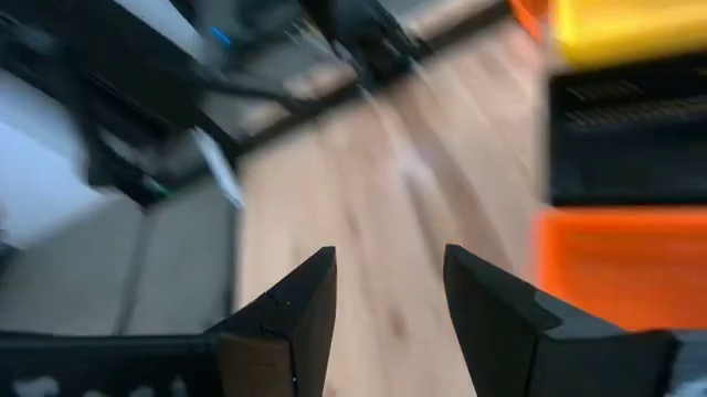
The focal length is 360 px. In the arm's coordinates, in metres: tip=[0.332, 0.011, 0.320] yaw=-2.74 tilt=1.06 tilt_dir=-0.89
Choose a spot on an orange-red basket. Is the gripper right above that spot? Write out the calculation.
Orange-red basket: pixel (619, 270)
Where the gripper would land: below the image
Error right in the image ≈ 0.095 m
Error up in the image ≈ 0.054 m
Image right, in the arm's axes = (cos(yaw), sin(yaw)) = (cos(-2.74), sin(-2.74)) = (-0.920, -0.391)
Image up, in the arm's axes = (-sin(yaw), cos(yaw)) = (0.391, -0.920)
Move = error right × image right + error up × image up = 0.095 × (-0.920, -0.391) + 0.054 × (0.391, -0.920) = (-0.066, -0.087) m
New position = tip + move = (0.332, 0.011) + (-0.066, -0.087) = (0.266, -0.076) m
Distance to move = √((-0.066)² + (-0.087)²) = 0.109 m
Lined up (within 0.02 m)? 0.109 ≥ 0.02, so no
